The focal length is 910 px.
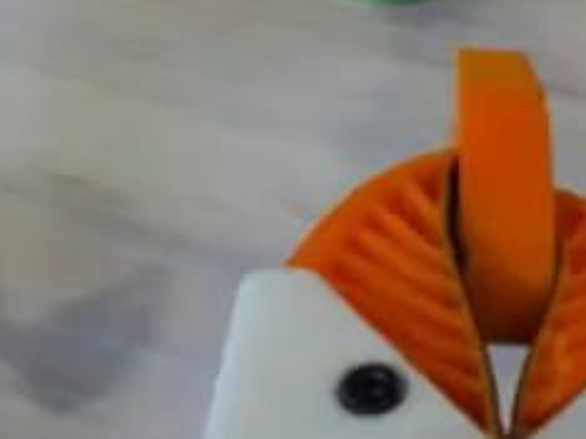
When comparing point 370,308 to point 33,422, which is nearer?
point 370,308

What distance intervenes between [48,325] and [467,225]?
1.194ft

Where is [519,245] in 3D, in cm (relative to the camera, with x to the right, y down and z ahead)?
(3.8, 0.5, 15.2)

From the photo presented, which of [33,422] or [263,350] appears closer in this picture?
[263,350]

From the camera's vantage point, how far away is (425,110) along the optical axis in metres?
0.381

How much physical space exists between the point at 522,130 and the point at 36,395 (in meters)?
0.386

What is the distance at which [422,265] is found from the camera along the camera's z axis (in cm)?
14.7

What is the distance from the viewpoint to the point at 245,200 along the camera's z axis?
0.426 metres

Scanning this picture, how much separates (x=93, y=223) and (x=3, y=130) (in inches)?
2.77

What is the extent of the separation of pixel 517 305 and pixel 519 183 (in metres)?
0.022

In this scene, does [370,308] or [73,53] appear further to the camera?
[73,53]

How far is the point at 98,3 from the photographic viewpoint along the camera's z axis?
460mm

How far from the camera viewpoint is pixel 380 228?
0.516ft

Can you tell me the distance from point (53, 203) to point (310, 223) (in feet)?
0.460

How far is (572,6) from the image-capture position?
0.348m

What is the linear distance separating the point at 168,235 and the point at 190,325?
0.043 metres

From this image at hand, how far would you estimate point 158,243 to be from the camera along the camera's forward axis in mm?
451

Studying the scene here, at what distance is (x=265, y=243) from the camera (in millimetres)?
423

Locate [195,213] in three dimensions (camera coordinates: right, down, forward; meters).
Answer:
(-0.043, -0.003, 0.440)

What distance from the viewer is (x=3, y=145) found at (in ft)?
1.618

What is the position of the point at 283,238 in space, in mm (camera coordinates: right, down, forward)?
(-3, 8, 418)
